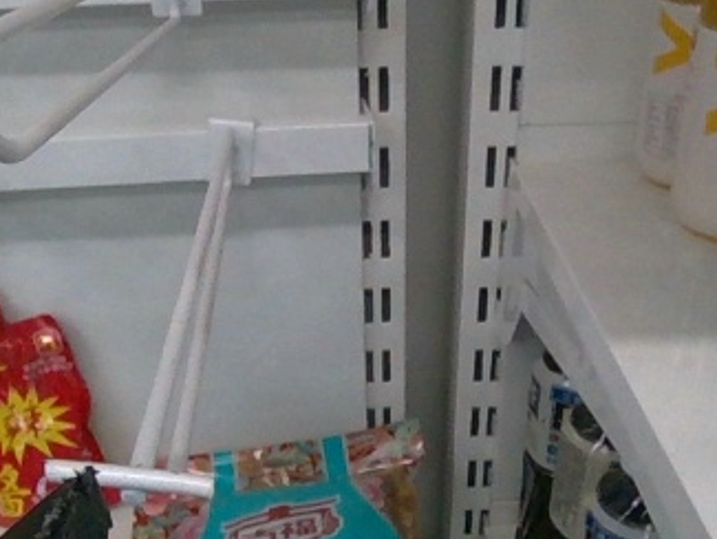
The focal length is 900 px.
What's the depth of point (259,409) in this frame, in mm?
About 617 millimeters from the camera.
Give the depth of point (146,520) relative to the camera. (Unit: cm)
Depth: 58.6 centimeters.
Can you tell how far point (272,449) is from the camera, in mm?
Around 619 millimeters.
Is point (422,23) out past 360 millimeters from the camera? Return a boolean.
true
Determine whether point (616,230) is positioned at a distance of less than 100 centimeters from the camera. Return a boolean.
true
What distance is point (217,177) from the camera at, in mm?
About 479 millimeters.
